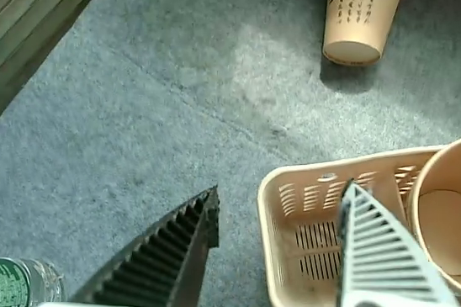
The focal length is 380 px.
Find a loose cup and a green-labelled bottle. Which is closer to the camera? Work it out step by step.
Loose cup: pixel (362, 2), depth ≈ 33.3 cm
Green-labelled bottle: pixel (3, 293), depth ≈ 26.9 cm
Depths: 26.9 < 33.3
Closer: green-labelled bottle
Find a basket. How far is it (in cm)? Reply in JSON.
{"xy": [383, 184], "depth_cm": 22.0}
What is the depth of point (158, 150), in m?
0.38
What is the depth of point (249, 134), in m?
0.37
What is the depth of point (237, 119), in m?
0.38
